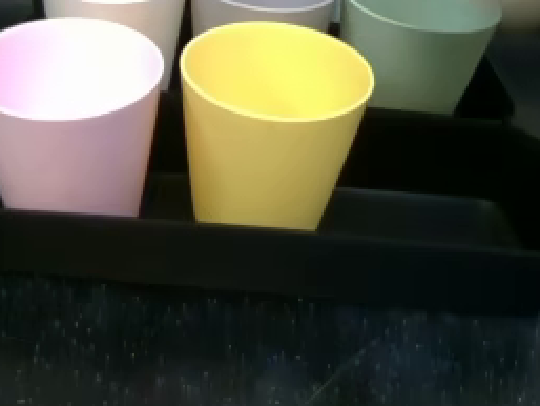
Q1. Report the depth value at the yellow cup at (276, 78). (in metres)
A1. 0.297 m.

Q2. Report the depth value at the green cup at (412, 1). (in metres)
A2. 0.368 m.

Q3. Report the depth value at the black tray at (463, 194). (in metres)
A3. 0.347 m.

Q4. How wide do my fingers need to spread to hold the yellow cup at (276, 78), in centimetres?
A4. 6.4 cm.

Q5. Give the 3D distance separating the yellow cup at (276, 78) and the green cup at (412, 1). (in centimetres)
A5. 11.8 cm.

